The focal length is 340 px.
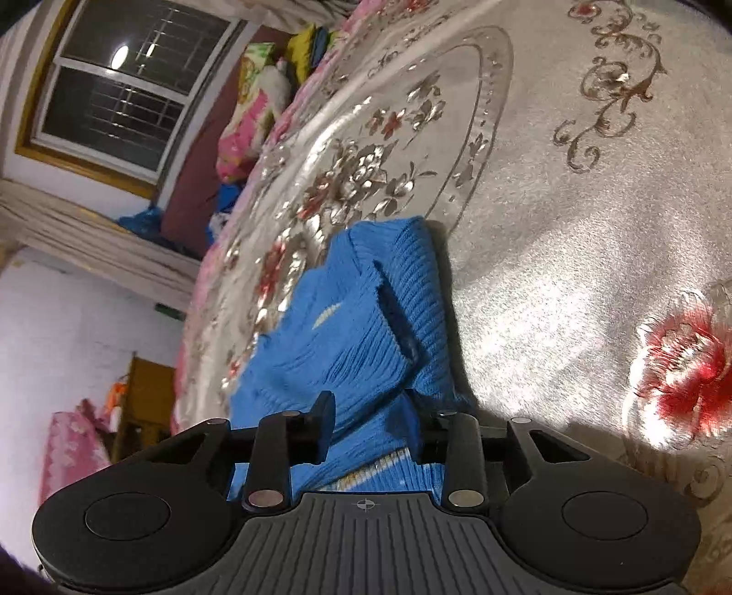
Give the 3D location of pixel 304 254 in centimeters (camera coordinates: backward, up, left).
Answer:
(-39.7, 7.2, 7.3)

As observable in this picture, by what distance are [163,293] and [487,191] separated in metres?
2.493

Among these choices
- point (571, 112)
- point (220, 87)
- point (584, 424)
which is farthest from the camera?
point (220, 87)

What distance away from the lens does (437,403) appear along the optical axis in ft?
0.476

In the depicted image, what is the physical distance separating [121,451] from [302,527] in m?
1.594

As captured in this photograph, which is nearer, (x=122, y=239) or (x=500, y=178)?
(x=500, y=178)

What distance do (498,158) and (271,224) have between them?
0.446 metres

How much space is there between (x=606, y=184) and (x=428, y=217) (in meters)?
0.124

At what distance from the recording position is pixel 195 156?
178.2 centimetres

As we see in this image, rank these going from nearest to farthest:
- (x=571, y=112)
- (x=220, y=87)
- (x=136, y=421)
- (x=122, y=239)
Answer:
(x=571, y=112)
(x=136, y=421)
(x=220, y=87)
(x=122, y=239)

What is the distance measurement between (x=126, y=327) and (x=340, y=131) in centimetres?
235.0

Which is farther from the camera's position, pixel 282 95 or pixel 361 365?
pixel 282 95

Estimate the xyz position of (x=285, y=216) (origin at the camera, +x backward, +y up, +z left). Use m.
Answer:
(-0.510, 0.155, 0.126)

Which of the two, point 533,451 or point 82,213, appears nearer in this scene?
point 533,451

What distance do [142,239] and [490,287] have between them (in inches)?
99.87

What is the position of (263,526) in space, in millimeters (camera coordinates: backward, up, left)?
(-47, -35, 17)

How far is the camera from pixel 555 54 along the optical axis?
0.155 m

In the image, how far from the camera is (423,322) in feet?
0.565

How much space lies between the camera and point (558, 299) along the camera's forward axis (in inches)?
5.15

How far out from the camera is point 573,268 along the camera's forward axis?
12.8 cm

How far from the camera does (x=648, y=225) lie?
0.101m

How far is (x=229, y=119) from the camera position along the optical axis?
5.433ft

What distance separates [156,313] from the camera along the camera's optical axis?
2.289 meters
